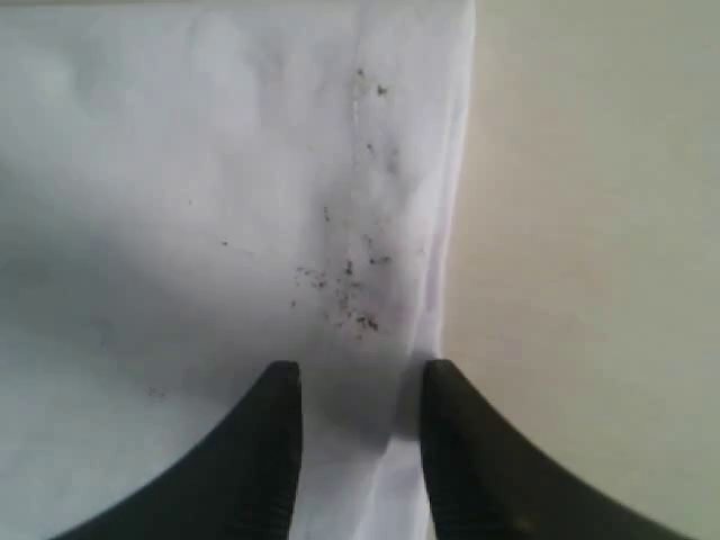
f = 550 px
The white T-shirt seen at (226, 203) is at a depth of 136 mm.
From where the picture was taken, the point at (33, 50) is about 144 mm away.
The point at (237, 342) appears at a camera distance of 139 mm.
The camera is separated from the point at (117, 322) by 146 mm.
Of the point at (459, 498) and the point at (662, 80), the one sitting further away is the point at (662, 80).
distance from the point at (33, 50) to the white T-shirt seen at (226, 203) is roughly 65 mm
From the point at (117, 322) to the point at (201, 446) it is 76 mm.
